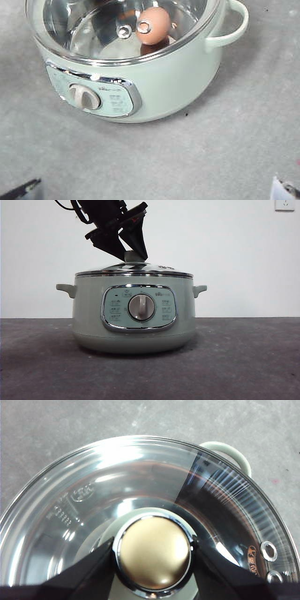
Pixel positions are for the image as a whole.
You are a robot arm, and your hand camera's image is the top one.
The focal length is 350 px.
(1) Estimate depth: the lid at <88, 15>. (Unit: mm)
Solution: 491 mm.
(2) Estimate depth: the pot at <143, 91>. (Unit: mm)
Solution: 397 mm.
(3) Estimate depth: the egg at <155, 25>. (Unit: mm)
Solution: 431 mm.
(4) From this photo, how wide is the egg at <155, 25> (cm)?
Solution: 4.8 cm.
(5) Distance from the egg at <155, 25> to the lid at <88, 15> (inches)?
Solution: 4.6 in.
